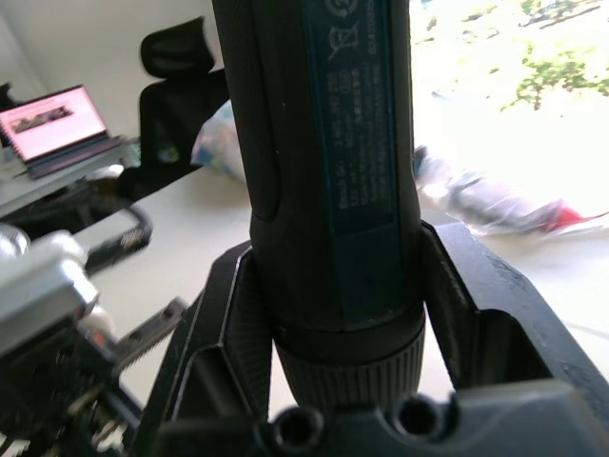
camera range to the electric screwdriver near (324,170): 0.063 metres
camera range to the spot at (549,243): 0.309 metres
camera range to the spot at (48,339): 0.147 metres
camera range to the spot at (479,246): 0.071 metres
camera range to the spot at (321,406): 0.087 metres
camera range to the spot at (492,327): 0.059 metres
